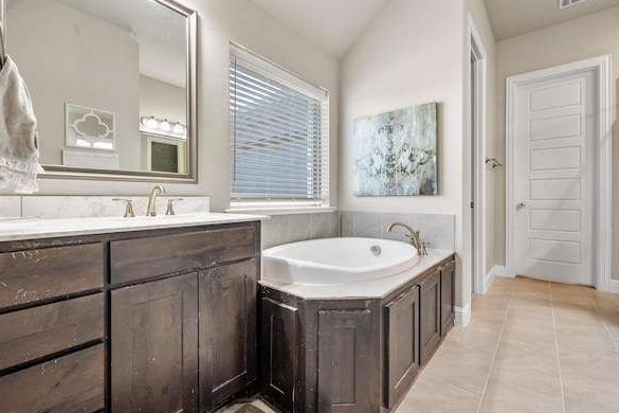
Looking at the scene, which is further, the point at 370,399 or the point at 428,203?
the point at 428,203

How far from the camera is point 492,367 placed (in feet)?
5.99

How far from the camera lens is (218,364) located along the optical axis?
4.48ft

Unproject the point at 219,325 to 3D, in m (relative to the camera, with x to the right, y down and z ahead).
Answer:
(-0.42, 0.55, 1.37)

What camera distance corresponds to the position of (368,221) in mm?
2895

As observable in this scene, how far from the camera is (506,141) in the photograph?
12.2ft

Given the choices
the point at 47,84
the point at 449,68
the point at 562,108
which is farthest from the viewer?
the point at 562,108

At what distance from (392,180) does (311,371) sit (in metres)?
1.83

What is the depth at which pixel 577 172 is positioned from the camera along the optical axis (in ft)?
11.0

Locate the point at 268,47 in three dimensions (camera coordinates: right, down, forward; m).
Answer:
(-0.33, -1.26, 2.31)

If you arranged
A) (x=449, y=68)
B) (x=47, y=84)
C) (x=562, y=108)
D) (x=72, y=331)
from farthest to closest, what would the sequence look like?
1. (x=562, y=108)
2. (x=449, y=68)
3. (x=47, y=84)
4. (x=72, y=331)

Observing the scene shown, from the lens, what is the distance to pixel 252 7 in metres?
2.17

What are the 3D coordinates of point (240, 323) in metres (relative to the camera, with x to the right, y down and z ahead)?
(-0.34, 0.58, 1.46)

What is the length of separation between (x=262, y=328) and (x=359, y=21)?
278 cm

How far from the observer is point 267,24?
90.4 inches

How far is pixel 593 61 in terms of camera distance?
125 inches

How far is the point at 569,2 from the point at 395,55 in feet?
6.36

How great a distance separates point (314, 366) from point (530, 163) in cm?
365

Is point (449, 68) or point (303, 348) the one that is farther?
point (449, 68)

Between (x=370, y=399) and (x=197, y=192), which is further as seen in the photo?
(x=197, y=192)

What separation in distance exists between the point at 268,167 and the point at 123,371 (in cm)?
169

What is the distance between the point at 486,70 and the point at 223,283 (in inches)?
135

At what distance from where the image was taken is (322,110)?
119 inches
